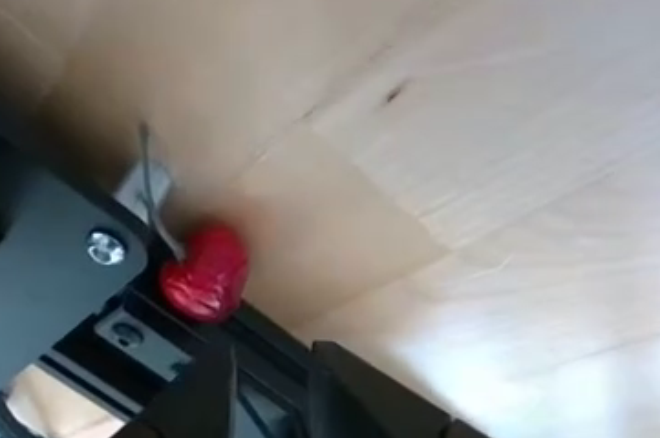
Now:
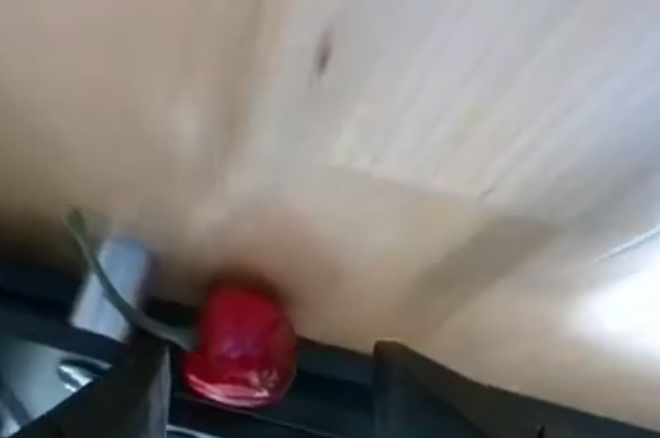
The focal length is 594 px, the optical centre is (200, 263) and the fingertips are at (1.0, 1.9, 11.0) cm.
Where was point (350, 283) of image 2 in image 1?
[295, 256]
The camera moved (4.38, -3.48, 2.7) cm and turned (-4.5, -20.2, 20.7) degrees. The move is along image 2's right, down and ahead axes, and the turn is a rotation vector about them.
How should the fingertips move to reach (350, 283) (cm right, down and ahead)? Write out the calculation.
Same point in image 1: (295, 256)
Lens distortion: small
Corrected for the turn = (295, 256) rotated by (4.5, 20.2, -20.7) degrees = (510, 127)
Shift in x = 510 − 350 = 160 px
Pixels from centre = 510 − 200 = 310 px
Depth = (focal length × move right − pixels from centre × move ahead) ÷ shift = (594 × 4.38 − 310 × 2.7) ÷ 160 = (2601.72 − 837) ÷ 160 = 1764.72 ÷ 160 = 11.0 cm
Right of the camera = (x − centre x) × depth ÷ focal length = (350 − 200) × 11.0 ÷ 594 = 2.8 cm
Down from the camera = (y − centre y) × depth ÷ focal length = (283 − 263) × 11.0 ÷ 594 = 0.4 cm
Offset = (right, down, depth) − fingertips = (2.8, 0.4, 11.0) − (1.0, 1.9, 11.0) = (1.8, -1.5, 0.0) cm
Between the fingers? maybe
